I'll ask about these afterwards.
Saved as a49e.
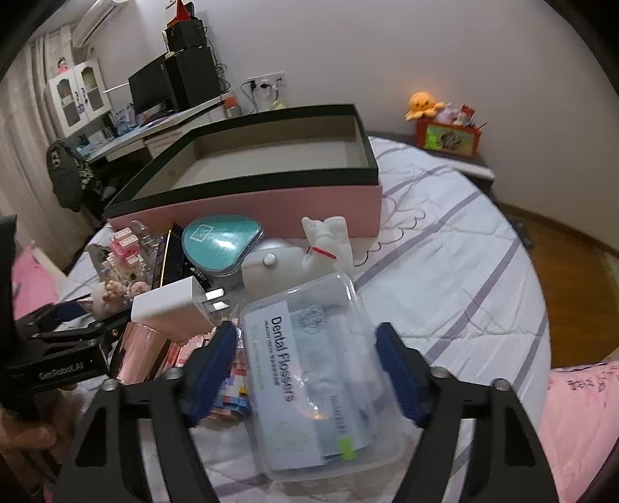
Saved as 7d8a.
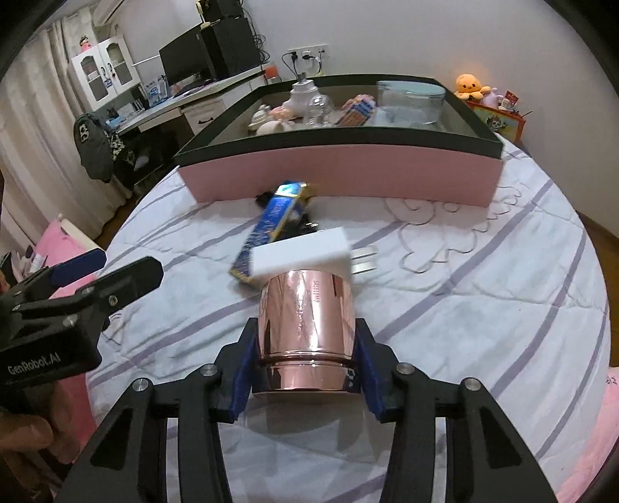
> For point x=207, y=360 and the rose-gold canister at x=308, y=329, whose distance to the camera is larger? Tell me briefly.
Depth comparison of point x=207, y=360 and the rose-gold canister at x=308, y=329: the farther is point x=207, y=360.
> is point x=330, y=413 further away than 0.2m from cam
no
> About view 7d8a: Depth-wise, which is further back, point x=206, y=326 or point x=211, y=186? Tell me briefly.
Looking at point x=206, y=326 and point x=211, y=186, the one further back is point x=211, y=186.
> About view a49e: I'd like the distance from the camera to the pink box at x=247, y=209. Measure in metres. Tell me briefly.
Along the camera's viewing axis, the pink box at x=247, y=209 is 0.179m out.
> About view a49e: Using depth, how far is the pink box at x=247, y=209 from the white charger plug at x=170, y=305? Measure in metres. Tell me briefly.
From the pink box at x=247, y=209 to the white charger plug at x=170, y=305 it is 0.094m.
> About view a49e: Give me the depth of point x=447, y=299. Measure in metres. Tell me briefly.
The distance between the lens and point x=447, y=299 is 0.136m.
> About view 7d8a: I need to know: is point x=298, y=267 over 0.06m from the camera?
yes
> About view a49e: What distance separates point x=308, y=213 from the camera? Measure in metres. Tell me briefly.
Looking through the camera, point x=308, y=213 is about 0.177m away.
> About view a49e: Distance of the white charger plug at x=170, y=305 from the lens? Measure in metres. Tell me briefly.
The white charger plug at x=170, y=305 is at a depth of 0.124m.
